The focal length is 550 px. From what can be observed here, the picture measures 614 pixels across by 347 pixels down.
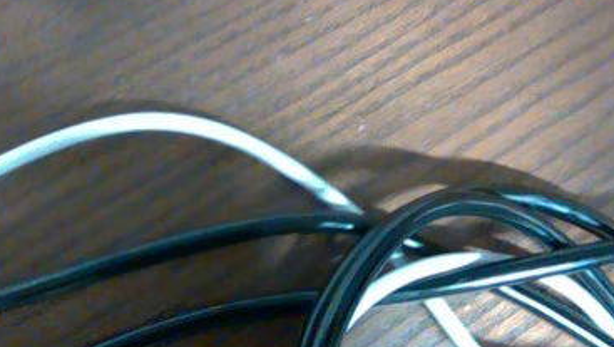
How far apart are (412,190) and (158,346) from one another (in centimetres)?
5.7

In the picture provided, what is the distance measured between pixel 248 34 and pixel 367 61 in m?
0.025

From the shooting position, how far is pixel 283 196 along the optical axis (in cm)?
10.4

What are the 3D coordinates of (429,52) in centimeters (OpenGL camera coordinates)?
(2.6, 2.5, -11.5)

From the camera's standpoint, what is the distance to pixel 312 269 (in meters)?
0.103

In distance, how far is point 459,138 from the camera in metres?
0.113

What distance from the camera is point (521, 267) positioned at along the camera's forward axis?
104mm

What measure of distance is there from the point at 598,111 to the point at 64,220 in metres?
0.113

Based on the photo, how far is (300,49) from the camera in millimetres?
110

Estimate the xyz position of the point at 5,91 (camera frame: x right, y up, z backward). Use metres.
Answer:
(-0.054, 0.015, -0.098)

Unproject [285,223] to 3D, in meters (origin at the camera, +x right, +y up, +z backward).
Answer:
(-0.004, -0.010, -0.102)

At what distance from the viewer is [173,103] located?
4.07 inches

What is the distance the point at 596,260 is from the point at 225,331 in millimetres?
74

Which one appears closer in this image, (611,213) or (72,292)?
(72,292)

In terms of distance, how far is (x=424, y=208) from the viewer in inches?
4.02

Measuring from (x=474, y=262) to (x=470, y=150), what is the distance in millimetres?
24

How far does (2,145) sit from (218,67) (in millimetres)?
41

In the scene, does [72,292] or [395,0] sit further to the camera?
[395,0]

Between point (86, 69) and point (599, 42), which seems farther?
point (599, 42)

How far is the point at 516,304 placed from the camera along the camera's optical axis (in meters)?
0.108

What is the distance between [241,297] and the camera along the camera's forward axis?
10.0 cm
